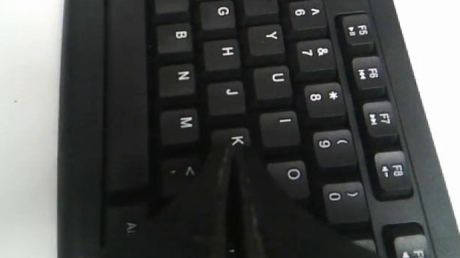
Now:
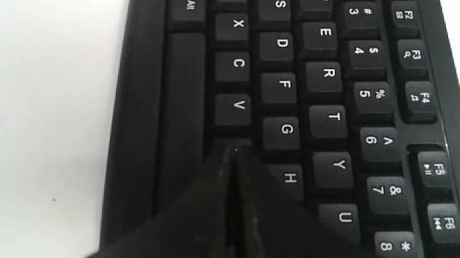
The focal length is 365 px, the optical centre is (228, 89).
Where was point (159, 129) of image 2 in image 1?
[104, 23]
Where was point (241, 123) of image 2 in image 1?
[180, 9]
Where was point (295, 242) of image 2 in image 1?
on the gripper
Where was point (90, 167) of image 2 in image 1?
[46, 70]
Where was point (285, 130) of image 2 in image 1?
[221, 12]
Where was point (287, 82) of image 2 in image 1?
out of view
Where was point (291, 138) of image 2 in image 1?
[227, 18]
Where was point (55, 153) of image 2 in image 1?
[13, 61]
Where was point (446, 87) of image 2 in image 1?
out of view
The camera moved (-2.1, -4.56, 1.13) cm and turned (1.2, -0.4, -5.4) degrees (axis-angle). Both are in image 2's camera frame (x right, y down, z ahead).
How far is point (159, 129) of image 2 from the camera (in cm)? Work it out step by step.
In image 1: (104, 23)
Lens distortion: small
With the camera's turn undone = (104, 23) rotated by (-1.2, 0.4, 5.4) degrees = (114, 20)
Disparity in y = 20 − 129 = -109 px
Pixels from centre = 20 − 89 = -69 px
Depth = (focal length × move down − pixels from centre × move ahead) ÷ disparity = (365 × (-4.56) − (-69) × 1.13) ÷ (-109) = (-1664.4 − (-77.97)) ÷ (-109) = -1586.43 ÷ (-109) = 14.6 cm
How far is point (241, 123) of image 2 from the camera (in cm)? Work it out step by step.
In image 1: (180, 9)
Lens distortion: small
With the camera's turn undone = (180, 9) rotated by (-1.2, 0.4, 5.4) degrees = (190, 13)
Disparity in y = 13 − 123 = -110 px
Pixels from centre = 13 − 89 = -76 px
Depth = (focal length × move down − pixels from centre × move ahead) ÷ disparity = (365 × (-4.56) − (-76) × 1.13) ÷ (-110) = (-1664.4 − (-85.88)) ÷ (-110) = -1578.52 ÷ (-110) = 14.4 cm
